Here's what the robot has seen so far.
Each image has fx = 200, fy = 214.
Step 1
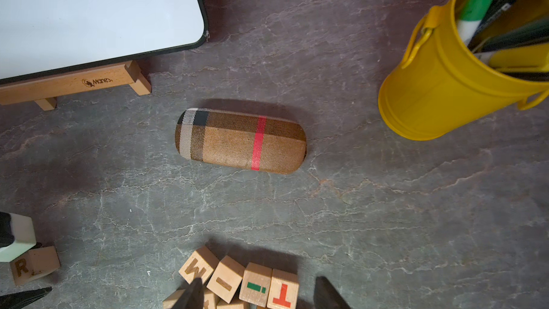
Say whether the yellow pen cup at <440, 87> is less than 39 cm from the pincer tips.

yes

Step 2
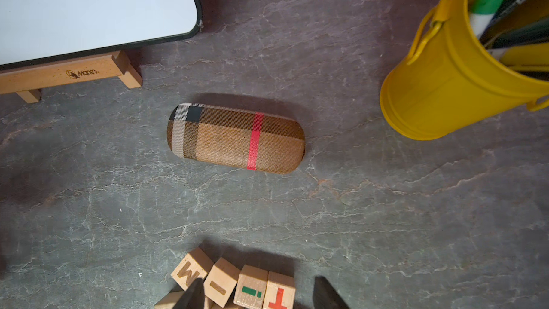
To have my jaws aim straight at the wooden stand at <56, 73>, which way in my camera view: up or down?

up

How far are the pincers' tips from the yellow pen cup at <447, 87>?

20.0 cm

